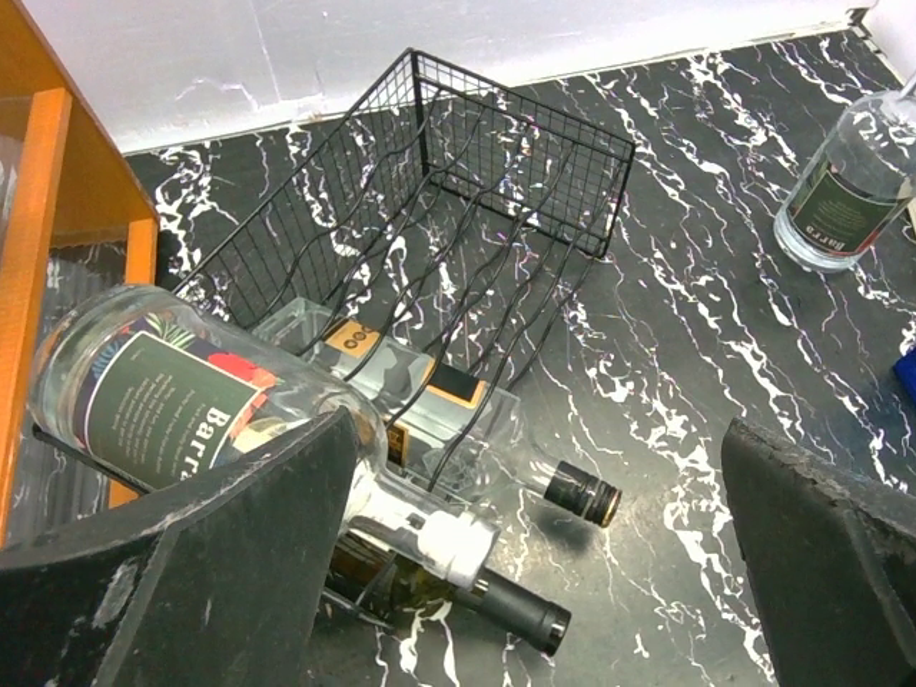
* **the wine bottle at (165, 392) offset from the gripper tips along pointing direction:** 8 centimetres
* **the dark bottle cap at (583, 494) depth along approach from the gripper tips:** 11 centimetres
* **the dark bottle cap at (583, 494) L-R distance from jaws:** 3 centimetres to the right
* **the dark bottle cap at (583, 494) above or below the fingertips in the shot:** below
